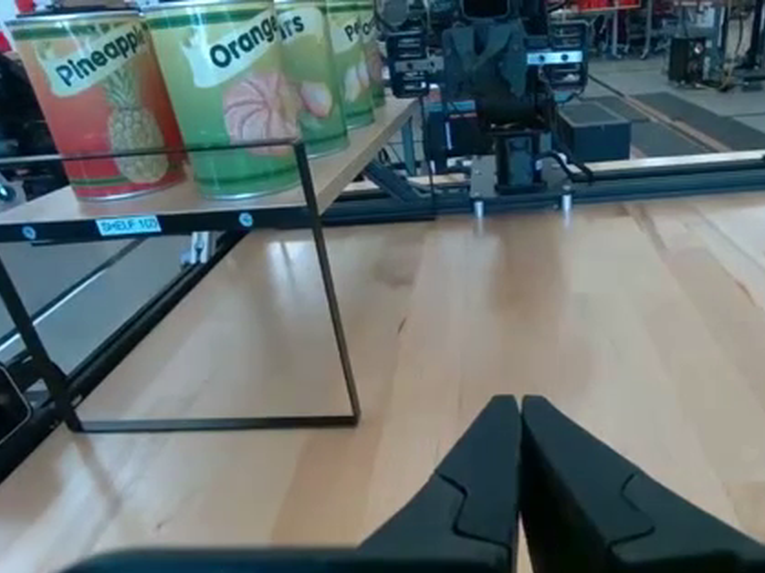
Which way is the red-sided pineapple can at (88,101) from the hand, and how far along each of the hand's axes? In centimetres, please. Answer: 22.6 centimeters left / 5.9 centimeters up / 25.9 centimeters forward.
